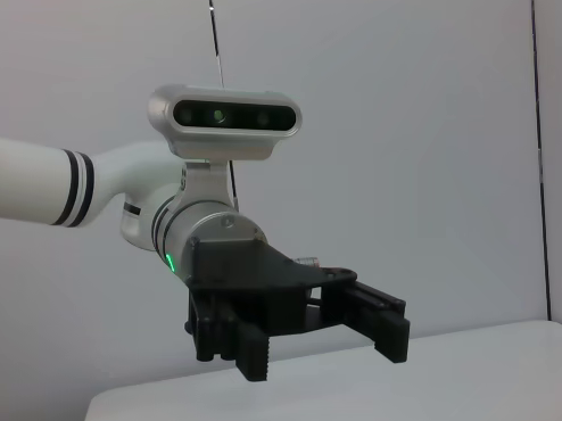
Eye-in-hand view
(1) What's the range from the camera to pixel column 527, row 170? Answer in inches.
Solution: 34.8 inches
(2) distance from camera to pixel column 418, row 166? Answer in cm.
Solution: 86.7 centimeters
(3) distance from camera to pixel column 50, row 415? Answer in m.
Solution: 0.850 meters
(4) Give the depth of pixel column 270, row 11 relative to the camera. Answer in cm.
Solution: 81.9 centimeters
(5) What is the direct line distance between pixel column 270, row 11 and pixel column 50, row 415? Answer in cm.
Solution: 55.2 centimeters
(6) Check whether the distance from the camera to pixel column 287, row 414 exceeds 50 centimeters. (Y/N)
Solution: Y
